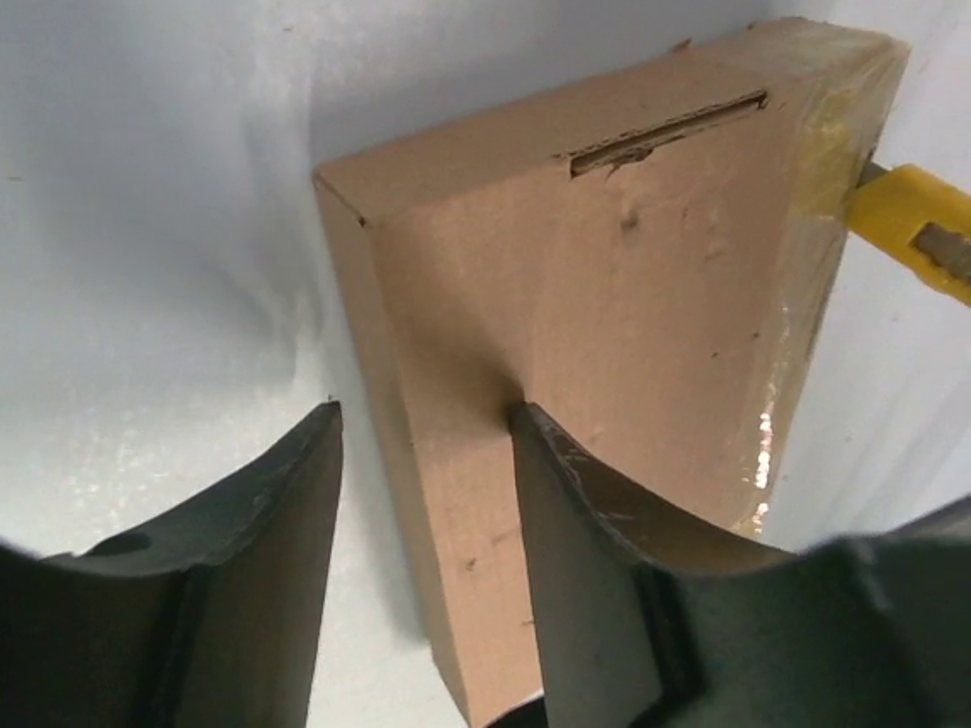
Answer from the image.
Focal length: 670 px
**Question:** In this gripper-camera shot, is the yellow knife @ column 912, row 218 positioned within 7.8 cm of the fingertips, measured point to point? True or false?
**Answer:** false

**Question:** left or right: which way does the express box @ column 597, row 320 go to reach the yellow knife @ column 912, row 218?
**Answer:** right

